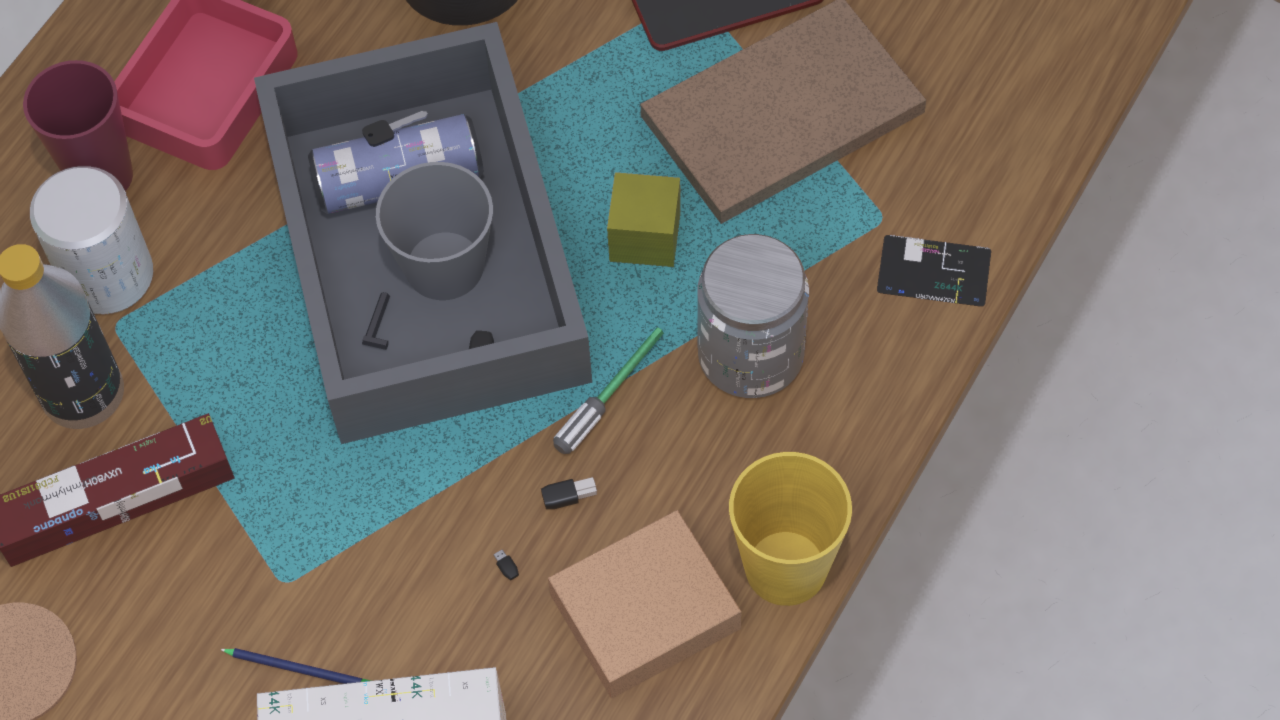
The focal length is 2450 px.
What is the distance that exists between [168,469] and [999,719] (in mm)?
1019

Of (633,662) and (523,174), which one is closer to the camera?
(633,662)

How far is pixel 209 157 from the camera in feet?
6.532

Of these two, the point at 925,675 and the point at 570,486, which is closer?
the point at 570,486

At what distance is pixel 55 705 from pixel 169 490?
0.588ft

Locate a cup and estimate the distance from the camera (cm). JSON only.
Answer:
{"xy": [789, 524], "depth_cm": 183.1}

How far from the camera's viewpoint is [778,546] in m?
1.835

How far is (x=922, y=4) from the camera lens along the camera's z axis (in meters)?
2.068

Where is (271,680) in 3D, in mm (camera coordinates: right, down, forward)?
(-271, 235, 1800)

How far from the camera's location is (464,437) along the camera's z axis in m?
1.888

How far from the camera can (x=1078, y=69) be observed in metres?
2.034

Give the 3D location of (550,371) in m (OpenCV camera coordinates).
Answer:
(-0.068, 0.009, 1.874)

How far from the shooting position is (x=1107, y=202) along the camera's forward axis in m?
2.786

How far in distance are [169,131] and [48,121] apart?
0.315 ft

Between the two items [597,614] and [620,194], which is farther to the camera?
[620,194]

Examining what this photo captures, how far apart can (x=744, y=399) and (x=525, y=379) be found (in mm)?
171

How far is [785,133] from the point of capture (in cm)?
198.7

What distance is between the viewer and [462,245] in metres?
1.960
